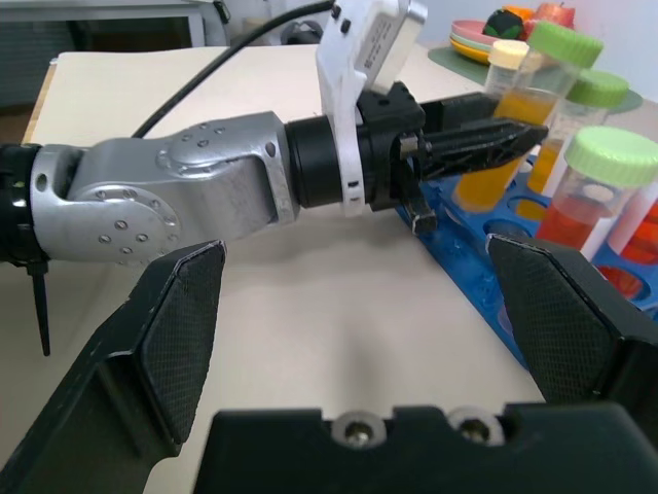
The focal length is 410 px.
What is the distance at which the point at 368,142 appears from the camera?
199 mm

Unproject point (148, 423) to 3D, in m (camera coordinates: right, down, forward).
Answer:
(-0.029, 0.029, 0.067)

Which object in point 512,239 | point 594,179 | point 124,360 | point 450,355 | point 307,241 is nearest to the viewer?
point 124,360

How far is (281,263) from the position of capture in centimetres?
25.8

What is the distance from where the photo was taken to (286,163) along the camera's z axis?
0.20m

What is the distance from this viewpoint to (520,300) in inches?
3.46

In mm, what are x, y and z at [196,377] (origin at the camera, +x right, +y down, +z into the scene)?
(-25, 26, 80)

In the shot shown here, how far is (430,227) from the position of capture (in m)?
0.20

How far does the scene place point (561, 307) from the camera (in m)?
0.07

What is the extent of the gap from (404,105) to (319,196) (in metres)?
0.06

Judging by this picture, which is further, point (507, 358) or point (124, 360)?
point (507, 358)

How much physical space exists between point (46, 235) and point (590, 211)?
0.24 metres

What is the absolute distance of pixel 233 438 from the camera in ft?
0.16

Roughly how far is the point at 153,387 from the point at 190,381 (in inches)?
0.53

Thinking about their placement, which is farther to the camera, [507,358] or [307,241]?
[307,241]

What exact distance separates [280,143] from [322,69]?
0.147 ft

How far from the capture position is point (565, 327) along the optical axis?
0.07 metres

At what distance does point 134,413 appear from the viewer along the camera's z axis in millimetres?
64

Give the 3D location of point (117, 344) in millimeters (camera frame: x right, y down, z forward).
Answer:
(-32, 15, 62)

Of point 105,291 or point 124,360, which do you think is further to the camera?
point 105,291

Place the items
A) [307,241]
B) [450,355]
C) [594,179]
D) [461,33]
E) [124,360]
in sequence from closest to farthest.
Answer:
[124,360] < [594,179] < [450,355] < [307,241] < [461,33]

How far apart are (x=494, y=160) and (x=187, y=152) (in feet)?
0.51

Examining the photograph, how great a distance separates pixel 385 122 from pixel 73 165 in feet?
0.49
